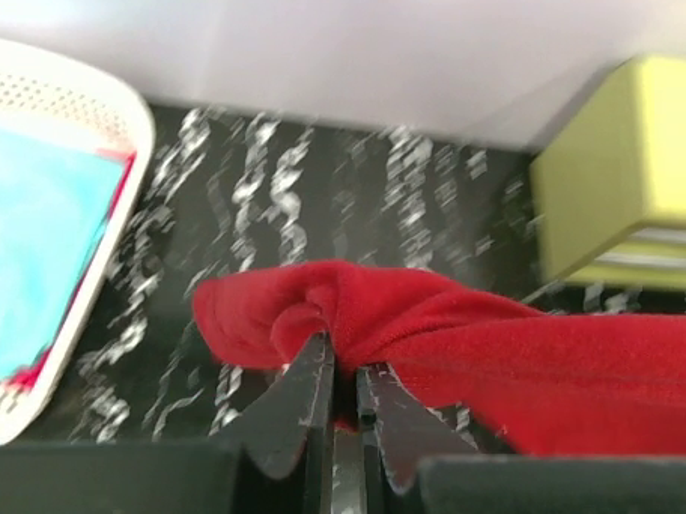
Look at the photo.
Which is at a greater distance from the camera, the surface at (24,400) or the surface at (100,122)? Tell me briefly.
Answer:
Looks like the surface at (100,122).
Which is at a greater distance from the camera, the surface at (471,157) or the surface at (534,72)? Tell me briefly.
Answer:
Looks like the surface at (471,157).
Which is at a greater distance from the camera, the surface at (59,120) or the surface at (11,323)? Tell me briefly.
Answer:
Looks like the surface at (59,120).
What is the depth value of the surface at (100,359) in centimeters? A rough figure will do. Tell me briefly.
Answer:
It's roughly 54cm from the lens.
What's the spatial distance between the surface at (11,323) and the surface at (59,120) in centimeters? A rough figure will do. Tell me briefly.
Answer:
~21cm
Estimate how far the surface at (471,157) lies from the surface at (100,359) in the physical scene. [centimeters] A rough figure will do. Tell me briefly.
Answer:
45cm or so.
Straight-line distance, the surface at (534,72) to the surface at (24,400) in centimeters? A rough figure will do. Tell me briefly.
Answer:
Roughly 55cm.
